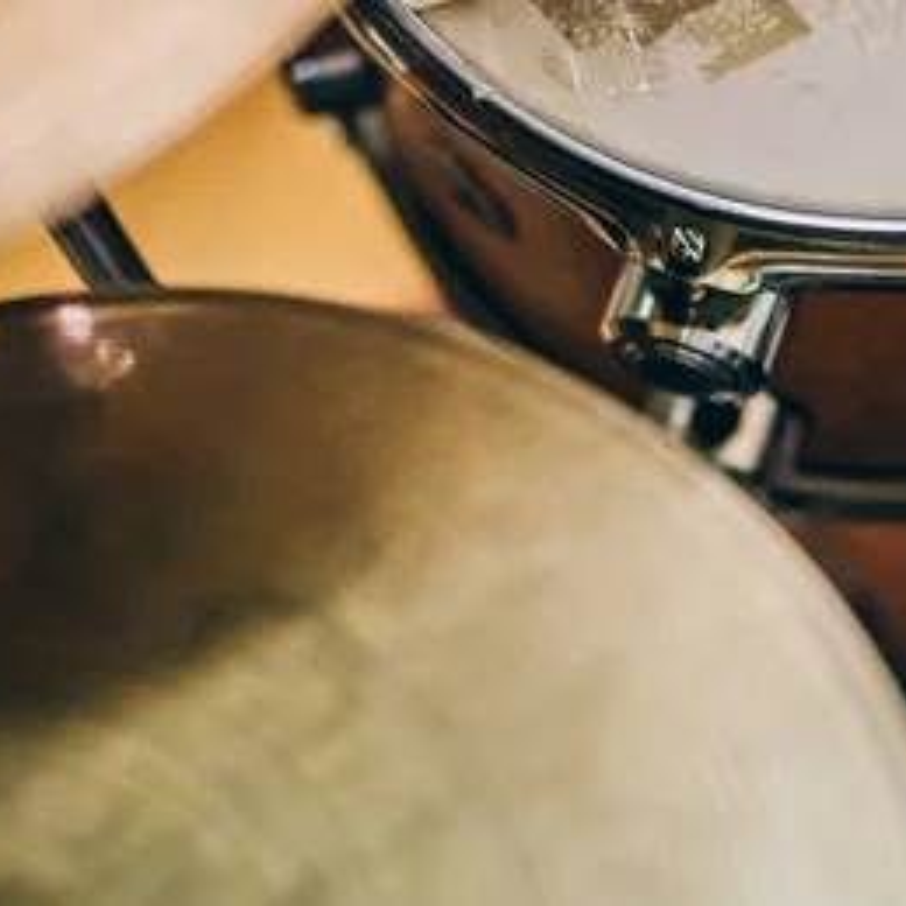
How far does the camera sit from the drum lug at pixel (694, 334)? 22.4 inches
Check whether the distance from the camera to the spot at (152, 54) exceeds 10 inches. yes
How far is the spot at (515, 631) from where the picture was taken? 19.9 inches
